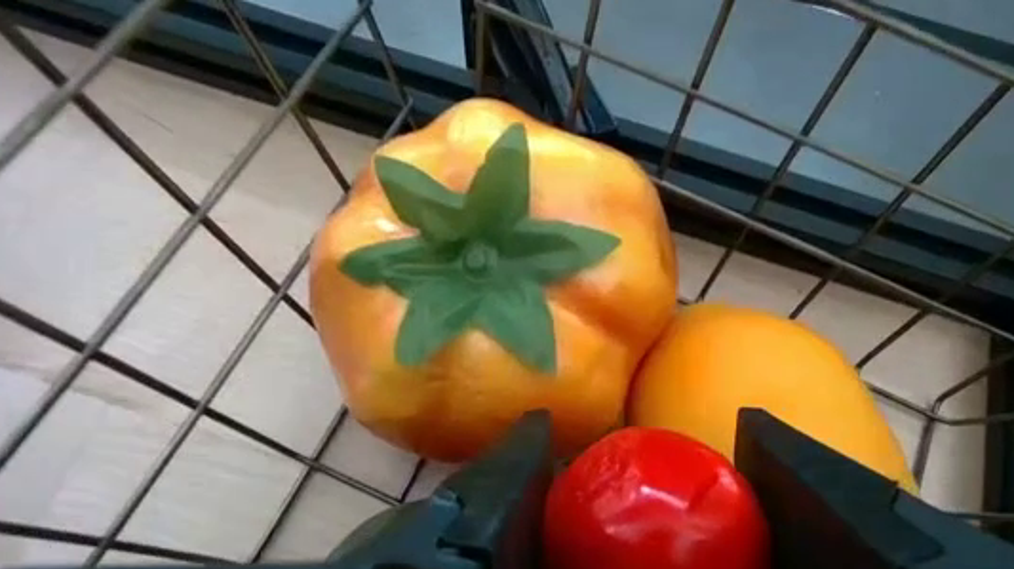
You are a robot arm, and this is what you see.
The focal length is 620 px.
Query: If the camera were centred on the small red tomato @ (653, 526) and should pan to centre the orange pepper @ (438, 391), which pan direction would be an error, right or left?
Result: Right.
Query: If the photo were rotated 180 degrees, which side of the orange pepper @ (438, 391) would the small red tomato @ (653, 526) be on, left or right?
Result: Left.
